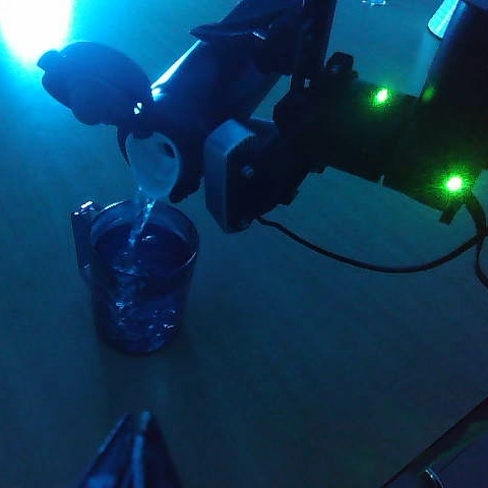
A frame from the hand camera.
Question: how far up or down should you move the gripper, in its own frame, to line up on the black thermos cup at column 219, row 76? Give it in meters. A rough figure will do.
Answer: Move 0.03 m up.

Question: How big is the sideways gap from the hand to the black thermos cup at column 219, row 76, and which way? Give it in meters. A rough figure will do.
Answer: 0.03 m right, roughly.

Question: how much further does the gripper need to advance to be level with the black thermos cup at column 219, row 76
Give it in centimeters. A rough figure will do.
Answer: Still 24 cm.

